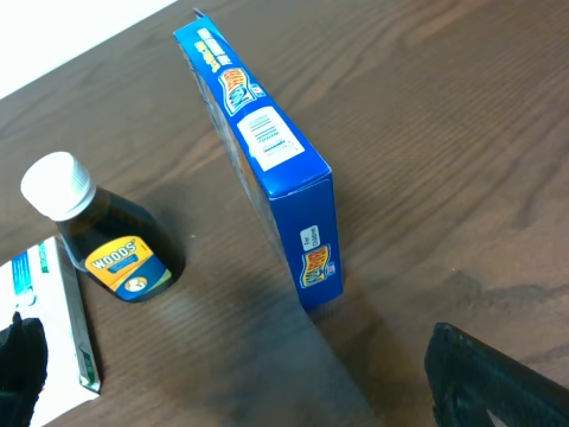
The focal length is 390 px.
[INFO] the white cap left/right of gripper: left
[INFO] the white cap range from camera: 184 millimeters
